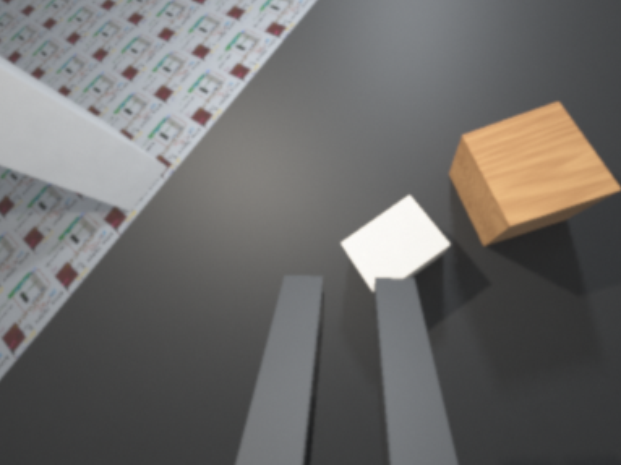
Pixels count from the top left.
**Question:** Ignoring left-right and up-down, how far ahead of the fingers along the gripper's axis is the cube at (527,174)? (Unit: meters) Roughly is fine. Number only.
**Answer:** 0.08

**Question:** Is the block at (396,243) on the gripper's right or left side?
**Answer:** right

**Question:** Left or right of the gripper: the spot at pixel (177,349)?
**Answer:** left

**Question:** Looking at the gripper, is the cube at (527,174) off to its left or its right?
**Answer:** right

